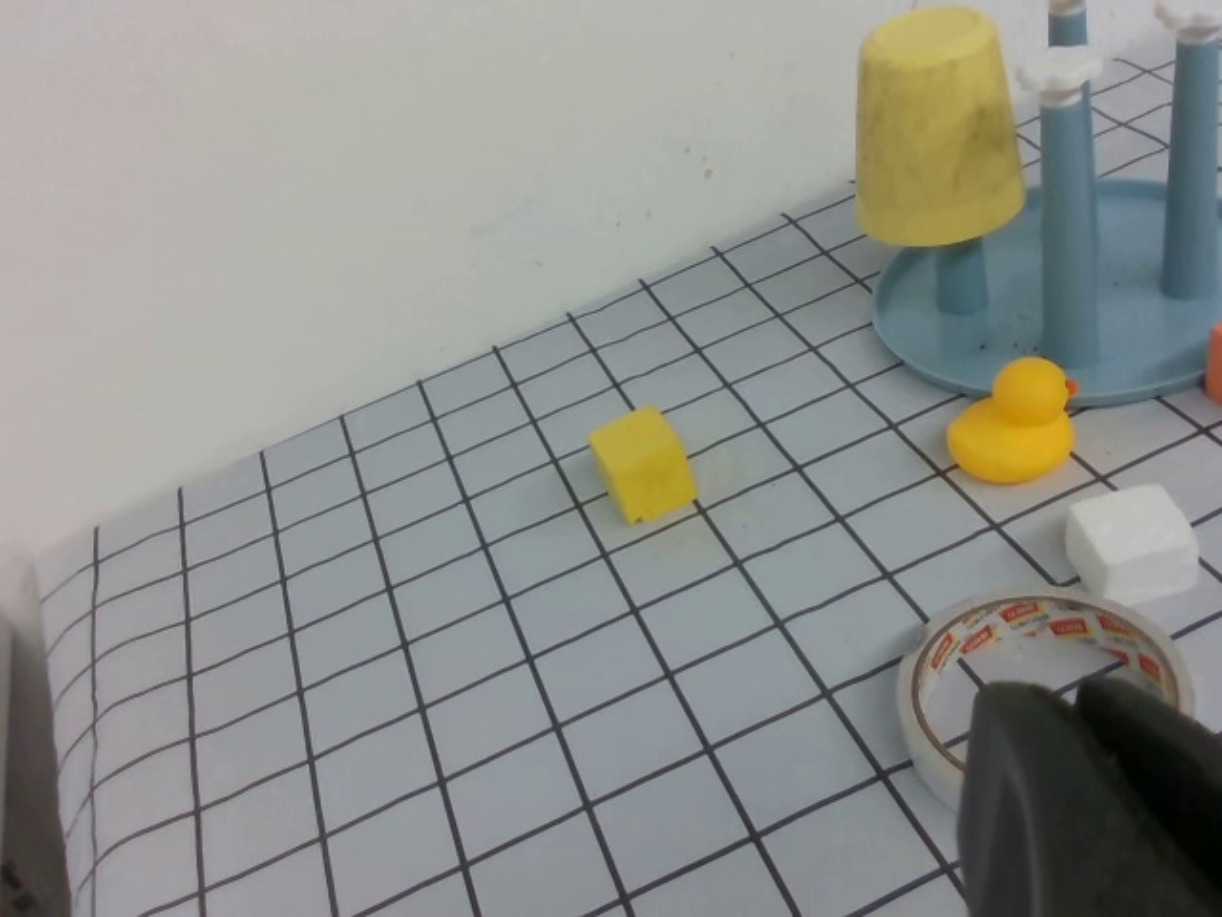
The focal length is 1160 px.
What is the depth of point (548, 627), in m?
0.50
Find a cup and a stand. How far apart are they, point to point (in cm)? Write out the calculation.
Cup: at (934, 125), depth ≈ 50.9 cm
Stand: at (1070, 325), depth ≈ 52.0 cm
Difference across the image ≈ 10.7 cm
Depth difference = 52.0 - 50.9 = 1.1 cm
Total distance = √(difference across the image² + depth difference²) = √(10.7² + 1.1²) = 10.8 cm
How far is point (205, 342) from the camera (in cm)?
63.0
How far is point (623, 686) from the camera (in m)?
0.46
